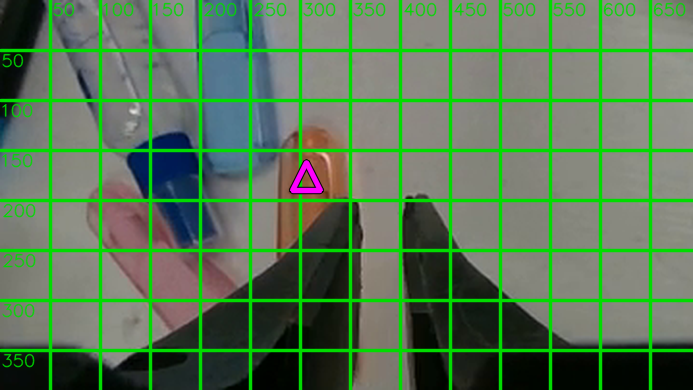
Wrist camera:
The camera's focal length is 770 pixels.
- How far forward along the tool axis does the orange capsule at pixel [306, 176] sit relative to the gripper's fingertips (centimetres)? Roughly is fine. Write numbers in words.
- seven centimetres
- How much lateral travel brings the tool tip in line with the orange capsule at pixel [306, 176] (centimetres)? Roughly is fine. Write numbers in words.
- three centimetres to the left
